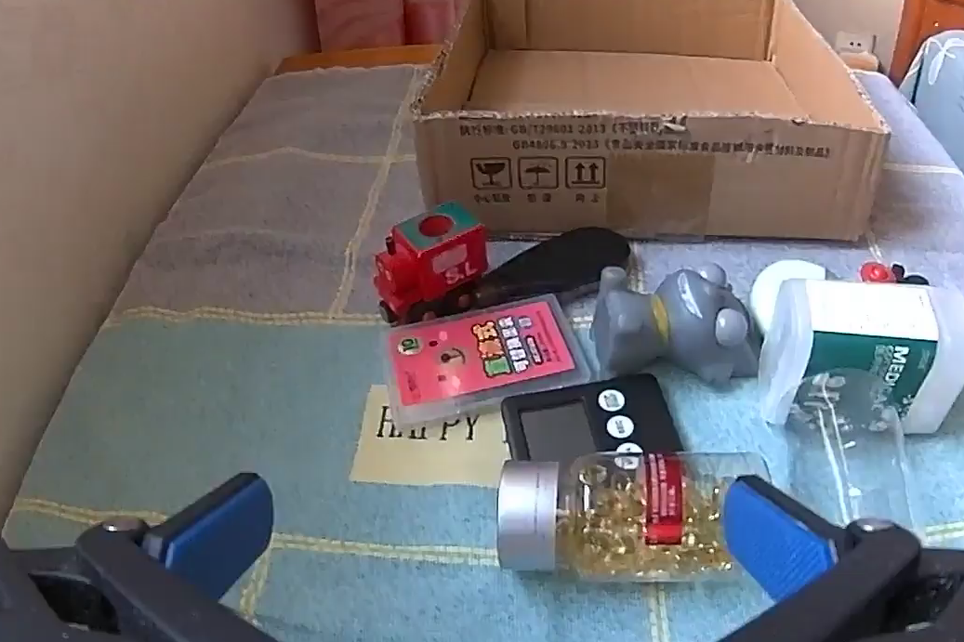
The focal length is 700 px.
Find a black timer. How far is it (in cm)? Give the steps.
Position in the image: (587, 417)
Edge pixels: (504, 426), (671, 411)
Apparent size = √((671 − 504)² + (426 − 411)²) = 168 px
Physical size ≈ 7.1 cm
Depth = focal length × physical size ÷ apparent size = 700 × 7.1 ÷ 168 = 29.6 cm
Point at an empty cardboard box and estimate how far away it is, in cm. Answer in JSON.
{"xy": [647, 157], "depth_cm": 33.9}
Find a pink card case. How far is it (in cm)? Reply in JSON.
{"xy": [475, 357], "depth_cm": 31.2}
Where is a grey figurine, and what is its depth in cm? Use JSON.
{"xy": [680, 320], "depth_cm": 28.8}
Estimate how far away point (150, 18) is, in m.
0.40
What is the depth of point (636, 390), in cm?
29.3
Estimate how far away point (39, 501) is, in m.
0.27
